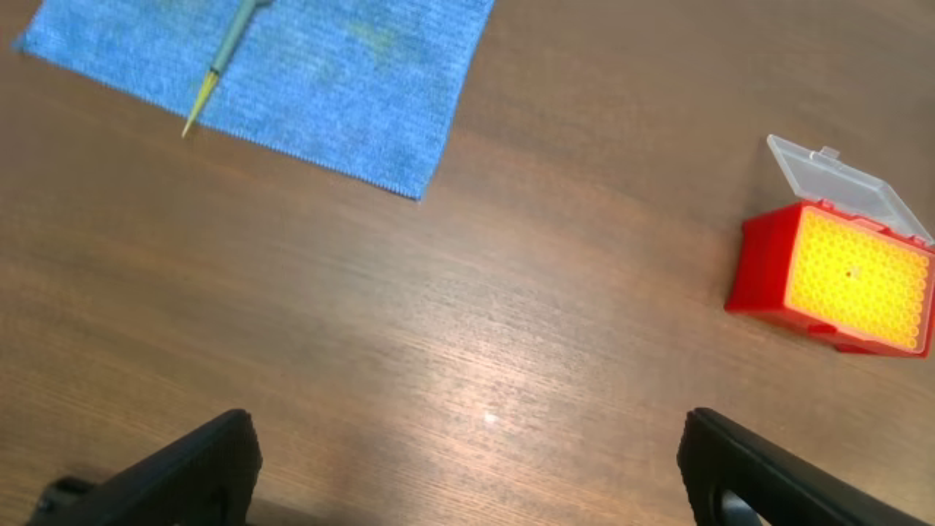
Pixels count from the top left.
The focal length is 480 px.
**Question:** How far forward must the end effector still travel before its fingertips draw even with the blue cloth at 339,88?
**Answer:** About 299mm

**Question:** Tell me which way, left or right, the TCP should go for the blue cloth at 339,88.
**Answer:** Left

